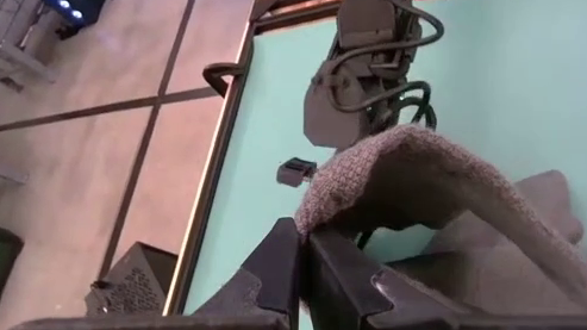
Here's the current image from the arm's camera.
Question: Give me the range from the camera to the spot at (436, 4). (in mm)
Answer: Around 637 millimeters.

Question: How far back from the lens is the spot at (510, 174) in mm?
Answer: Around 476 millimeters.

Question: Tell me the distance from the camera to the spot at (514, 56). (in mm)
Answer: Around 537 millimeters.

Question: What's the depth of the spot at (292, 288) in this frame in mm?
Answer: Around 68 millimeters.

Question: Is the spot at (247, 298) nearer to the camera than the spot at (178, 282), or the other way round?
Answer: The spot at (247, 298).

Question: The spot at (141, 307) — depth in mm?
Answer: Around 1085 millimeters.

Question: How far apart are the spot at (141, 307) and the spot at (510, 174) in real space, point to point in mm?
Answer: Around 1014 millimeters.

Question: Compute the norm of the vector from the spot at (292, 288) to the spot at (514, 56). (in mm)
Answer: Around 578 millimeters.

